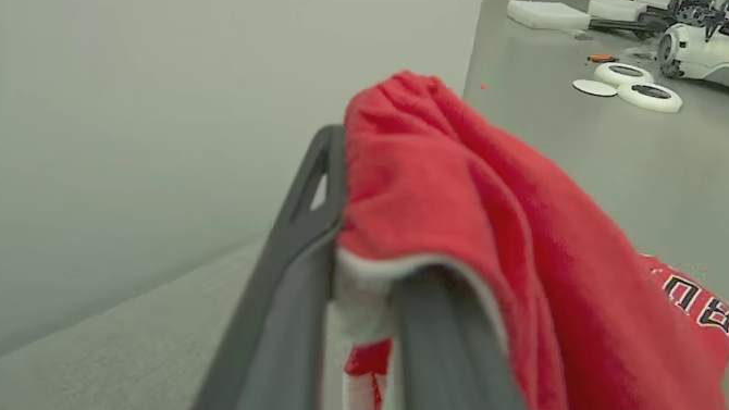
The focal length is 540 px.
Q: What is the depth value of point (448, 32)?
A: 99.4 cm
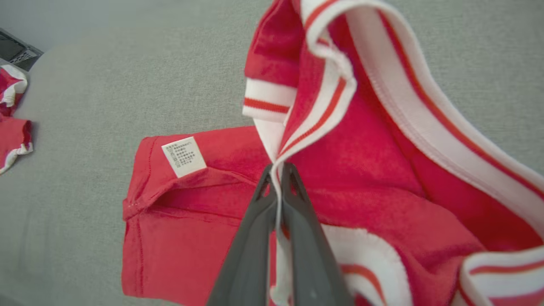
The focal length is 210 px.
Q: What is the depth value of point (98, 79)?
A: 32.4 cm
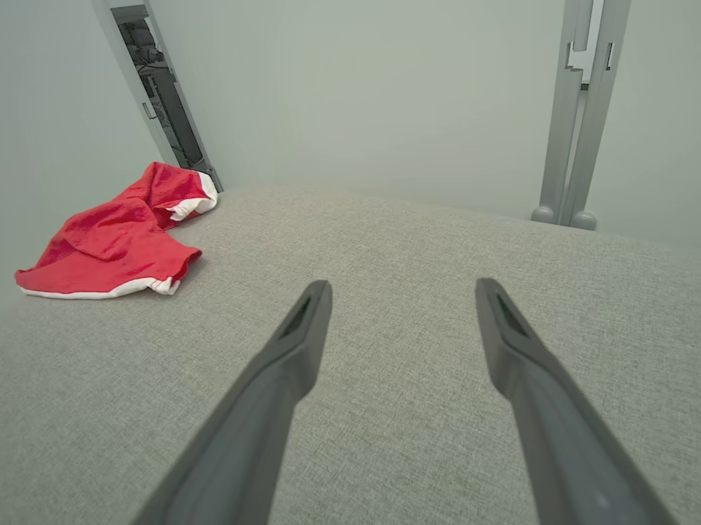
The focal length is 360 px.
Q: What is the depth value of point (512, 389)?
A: 8.0 cm
